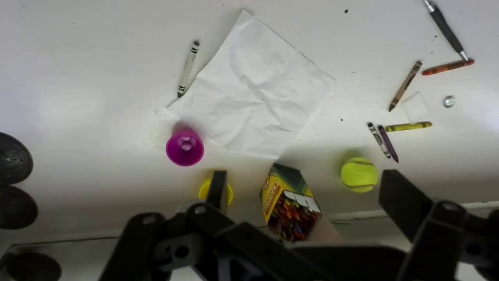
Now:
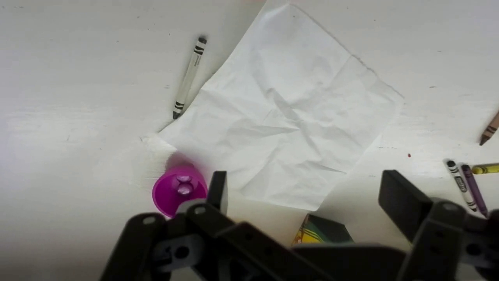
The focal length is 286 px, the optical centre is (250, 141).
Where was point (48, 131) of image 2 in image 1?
[90, 107]
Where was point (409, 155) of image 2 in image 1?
[341, 119]
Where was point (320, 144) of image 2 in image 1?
[279, 113]
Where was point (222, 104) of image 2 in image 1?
[211, 87]
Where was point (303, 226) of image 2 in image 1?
[270, 171]
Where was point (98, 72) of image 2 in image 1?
[125, 66]
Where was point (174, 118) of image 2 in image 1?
[178, 96]
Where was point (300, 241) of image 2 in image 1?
[268, 182]
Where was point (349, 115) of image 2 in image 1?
[298, 93]
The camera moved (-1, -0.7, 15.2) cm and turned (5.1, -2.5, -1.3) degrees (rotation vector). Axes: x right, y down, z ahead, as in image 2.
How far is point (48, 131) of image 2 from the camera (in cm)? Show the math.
Same point in image 1: (90, 107)
Lens distortion: small
Without the rotation = (90, 107) rotated by (-5.1, 2.5, 1.3) degrees = (108, 130)
Disparity in x = 108 - 48 = 60 px
Pixels from centre = 108 - 250 = -142 px
Depth = (focal length * move right - pixels from centre * move ahead) / disparity = (286 * (-1) - (-142) * 15.2) / 60 = (-286 - (-2158.4)) / 60 = 1872.4 / 60 = 31.2 cm
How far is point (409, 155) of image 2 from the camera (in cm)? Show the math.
Same point in image 1: (341, 119)
Lens distortion: small
Without the rotation = (341, 119) rotated by (-5.1, 2.5, 1.3) degrees = (355, 147)
Disparity in x = 355 - 409 = -54 px
Pixels from centre = 355 - 250 = 105 px
Depth = (focal length * move right - pixels from centre * move ahead) / disparity = (286 * (-1) - 105 * 15.2) / (-54) = (-286 - 1596) / (-54) = -1882 / (-54) = 34.9 cm
